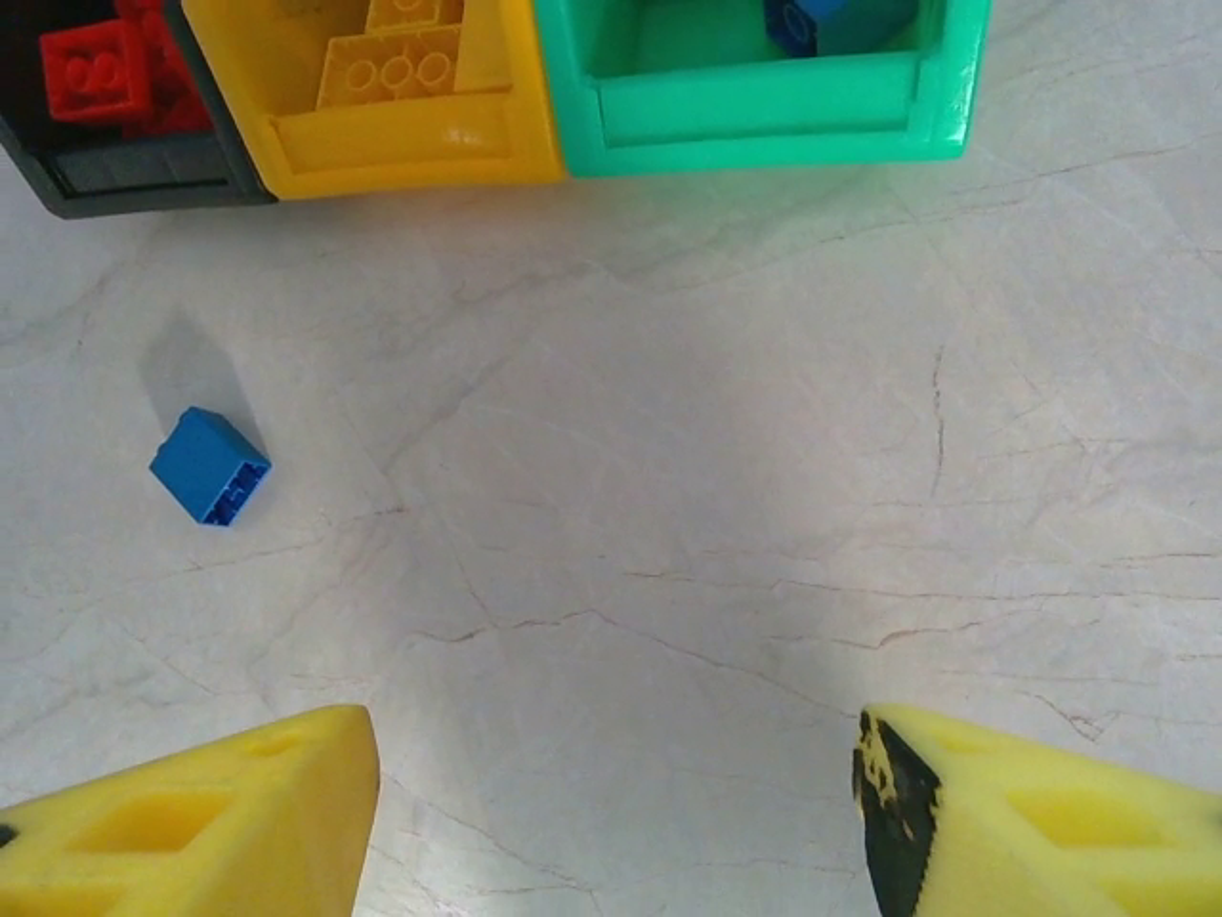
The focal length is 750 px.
Q1. The green bin at pixel (663,85) and the small blue studded plastic brick at pixel (205,463): which of them is farther from the lens?
A1. small blue studded plastic brick

Q2. Does the small blue studded plastic brick at pixel (205,463) measure wider than 3 cm across?
A2. yes

Q3. I'd like the distance from the camera to the black plastic bin at pixel (86,172). Give it in cm. Round it. Number only.
A3. 31

